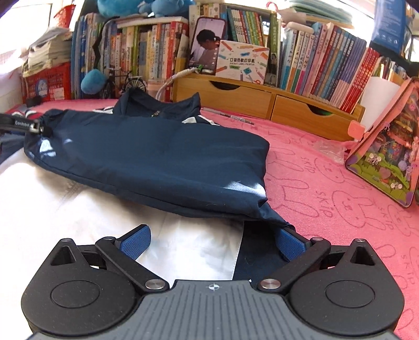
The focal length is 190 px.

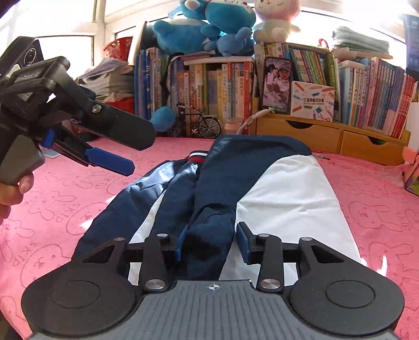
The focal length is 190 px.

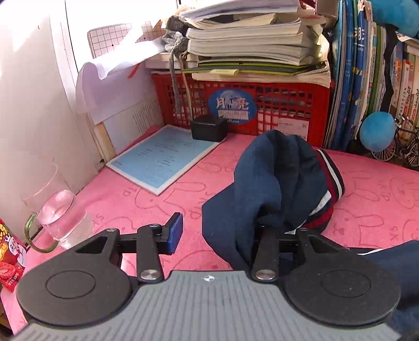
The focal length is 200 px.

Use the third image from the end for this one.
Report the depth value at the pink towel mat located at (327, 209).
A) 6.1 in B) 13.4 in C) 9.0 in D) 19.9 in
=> C
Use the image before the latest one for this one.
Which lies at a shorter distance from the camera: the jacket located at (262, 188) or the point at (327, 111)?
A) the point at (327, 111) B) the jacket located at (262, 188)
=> B
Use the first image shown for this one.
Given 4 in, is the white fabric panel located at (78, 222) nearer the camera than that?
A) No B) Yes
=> A
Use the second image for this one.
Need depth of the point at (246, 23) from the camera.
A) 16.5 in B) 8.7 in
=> A
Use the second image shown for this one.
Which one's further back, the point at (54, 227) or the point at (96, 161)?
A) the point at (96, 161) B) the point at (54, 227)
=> B
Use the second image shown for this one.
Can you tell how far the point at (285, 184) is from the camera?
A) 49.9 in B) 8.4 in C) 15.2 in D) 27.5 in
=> B
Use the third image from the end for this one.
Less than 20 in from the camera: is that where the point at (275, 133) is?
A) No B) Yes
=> B
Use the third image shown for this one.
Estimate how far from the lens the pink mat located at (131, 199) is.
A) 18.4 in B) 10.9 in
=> B
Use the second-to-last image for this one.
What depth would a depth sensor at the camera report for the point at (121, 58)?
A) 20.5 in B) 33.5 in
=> A
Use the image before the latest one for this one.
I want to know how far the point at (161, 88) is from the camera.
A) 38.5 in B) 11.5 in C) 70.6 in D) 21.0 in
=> D
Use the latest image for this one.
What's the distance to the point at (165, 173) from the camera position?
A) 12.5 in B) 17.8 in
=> A
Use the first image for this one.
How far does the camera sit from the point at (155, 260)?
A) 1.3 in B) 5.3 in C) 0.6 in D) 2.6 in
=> B
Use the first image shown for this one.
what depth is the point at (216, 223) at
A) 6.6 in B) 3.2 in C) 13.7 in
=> A
